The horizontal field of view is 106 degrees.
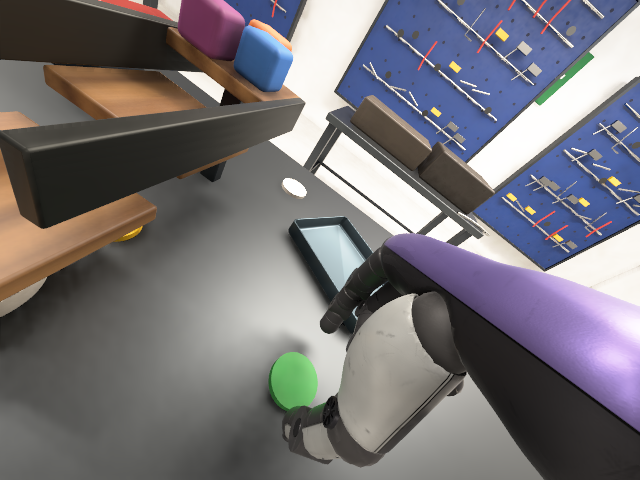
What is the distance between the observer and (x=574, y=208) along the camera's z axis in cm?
303.3

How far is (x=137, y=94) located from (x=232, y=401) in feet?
1.062

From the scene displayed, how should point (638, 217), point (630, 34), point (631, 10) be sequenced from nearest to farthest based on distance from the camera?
point (631, 10) < point (630, 34) < point (638, 217)

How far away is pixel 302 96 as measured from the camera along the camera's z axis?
3401 mm

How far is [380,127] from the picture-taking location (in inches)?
61.37

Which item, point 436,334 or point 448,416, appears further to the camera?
point 448,416

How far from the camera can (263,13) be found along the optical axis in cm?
291.2

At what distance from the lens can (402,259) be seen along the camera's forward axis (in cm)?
16.3

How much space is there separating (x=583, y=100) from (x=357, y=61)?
8.250ft

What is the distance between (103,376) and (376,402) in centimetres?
22.9

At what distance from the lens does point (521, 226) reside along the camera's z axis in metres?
3.320

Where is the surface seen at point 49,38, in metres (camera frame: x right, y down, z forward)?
(-0.218, -0.162, 0.194)

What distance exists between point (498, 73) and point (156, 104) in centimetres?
355.2

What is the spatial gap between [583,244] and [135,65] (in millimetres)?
4760

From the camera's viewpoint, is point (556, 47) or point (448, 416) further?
point (556, 47)

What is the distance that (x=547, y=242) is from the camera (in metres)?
3.331

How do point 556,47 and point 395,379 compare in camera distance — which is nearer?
point 395,379

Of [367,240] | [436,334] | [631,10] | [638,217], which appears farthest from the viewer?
[638,217]

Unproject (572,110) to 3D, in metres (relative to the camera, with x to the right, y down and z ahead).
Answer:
(2.820, -1.446, 2.685)

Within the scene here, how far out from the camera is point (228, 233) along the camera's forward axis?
373mm

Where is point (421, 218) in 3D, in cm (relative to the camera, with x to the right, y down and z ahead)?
(143.0, -30.3, 338.8)

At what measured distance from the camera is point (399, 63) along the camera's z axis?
278.8 centimetres

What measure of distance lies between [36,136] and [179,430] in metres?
0.232
